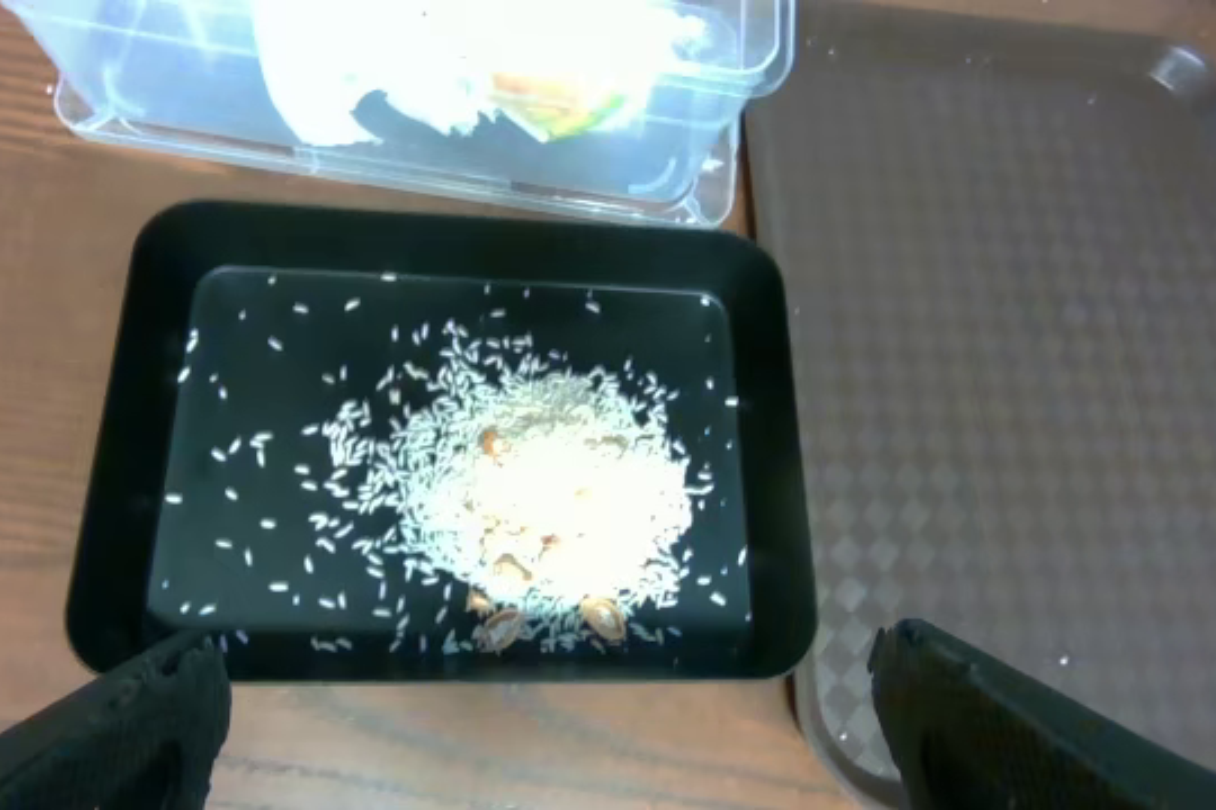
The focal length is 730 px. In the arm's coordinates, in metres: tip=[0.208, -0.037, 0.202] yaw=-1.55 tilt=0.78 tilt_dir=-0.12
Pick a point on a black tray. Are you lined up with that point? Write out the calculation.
Black tray: at (235, 259)
Where the gripper would land, going straight down: (469, 649)
Gap right in the picture: about -0.111 m
Gap up in the picture: about 0.165 m
Picture right, in the arm's axes = (cos(yaw), sin(yaw)) = (cos(-1.55), sin(-1.55)) = (0.021, -1.000)
Picture up, in the arm's axes = (-sin(yaw), cos(yaw)) = (1.000, 0.021)
Move = gap right * picture right + gap up * picture up = -0.111 * (0.021, -1.000) + 0.165 * (1.000, 0.021) = (0.163, 0.114) m
Target = tip + move = (0.208, -0.037) + (0.163, 0.114) = (0.371, 0.077) m
Distance to move = sqrt(0.163^2 + 0.114^2) = 0.199 m
Lined up (within 0.02 m)? 0.199 >= 0.02, so no
